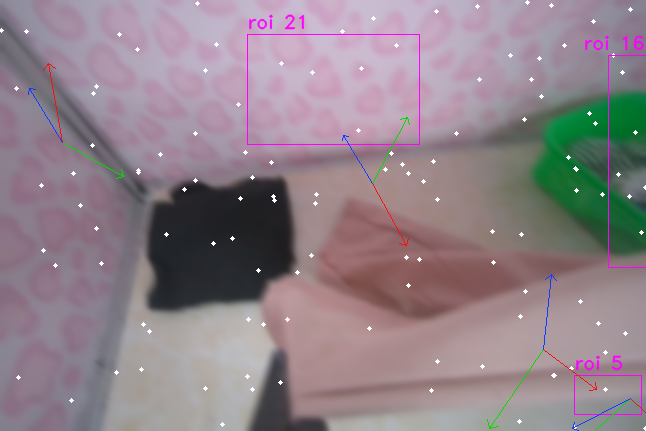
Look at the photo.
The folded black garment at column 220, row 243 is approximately 10.9 inches in width.
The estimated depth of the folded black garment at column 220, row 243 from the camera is 19.1 inches.
